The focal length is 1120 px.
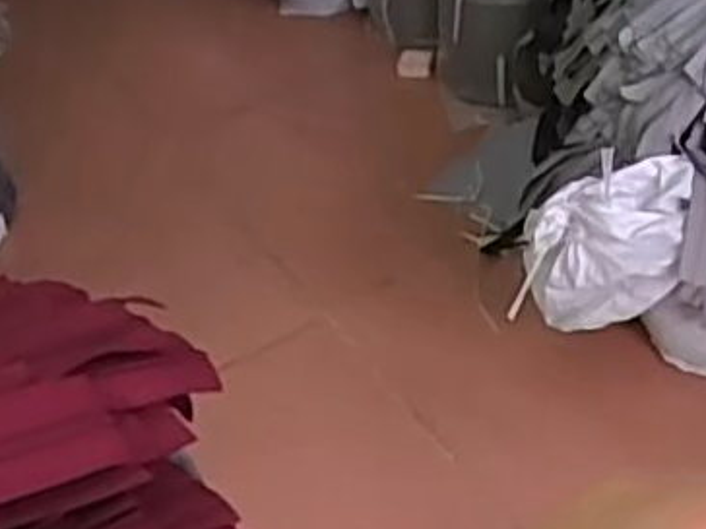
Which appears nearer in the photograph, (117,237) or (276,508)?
(276,508)

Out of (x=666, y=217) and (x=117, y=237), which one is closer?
(x=666, y=217)

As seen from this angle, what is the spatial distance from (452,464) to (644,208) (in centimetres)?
38.1

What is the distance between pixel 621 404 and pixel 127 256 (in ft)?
2.67

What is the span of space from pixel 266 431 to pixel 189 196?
0.51m

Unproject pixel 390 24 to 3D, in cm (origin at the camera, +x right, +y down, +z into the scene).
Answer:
(6.5, -41.0, 189.1)

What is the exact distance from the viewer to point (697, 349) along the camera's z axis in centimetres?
134.0

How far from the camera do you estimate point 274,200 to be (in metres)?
1.74

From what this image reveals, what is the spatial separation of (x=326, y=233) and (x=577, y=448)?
543 millimetres

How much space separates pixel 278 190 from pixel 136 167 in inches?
9.04

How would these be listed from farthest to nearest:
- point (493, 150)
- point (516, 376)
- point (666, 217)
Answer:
1. point (493, 150)
2. point (516, 376)
3. point (666, 217)

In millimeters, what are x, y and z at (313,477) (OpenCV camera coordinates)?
(-45, 245, 1308)

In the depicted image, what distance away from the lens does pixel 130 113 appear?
5.949 ft

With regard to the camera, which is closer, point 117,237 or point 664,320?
point 664,320

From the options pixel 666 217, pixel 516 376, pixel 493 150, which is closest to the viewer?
pixel 666 217

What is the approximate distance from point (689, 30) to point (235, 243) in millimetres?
745

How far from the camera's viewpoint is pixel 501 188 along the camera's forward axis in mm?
1617

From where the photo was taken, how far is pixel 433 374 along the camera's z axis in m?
1.44

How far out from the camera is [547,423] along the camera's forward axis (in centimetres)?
136.1

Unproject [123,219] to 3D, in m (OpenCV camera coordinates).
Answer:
(-0.357, -0.071, 1.773)

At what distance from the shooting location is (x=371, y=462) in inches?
52.85

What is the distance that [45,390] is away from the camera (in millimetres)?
441

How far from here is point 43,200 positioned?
1.77 m
